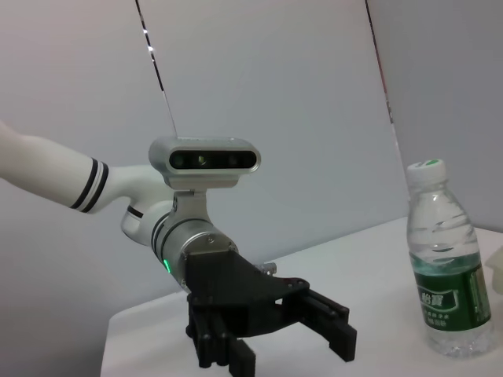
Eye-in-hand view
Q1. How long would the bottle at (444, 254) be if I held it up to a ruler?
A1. 18 cm

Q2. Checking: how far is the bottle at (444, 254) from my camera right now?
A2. 41 cm

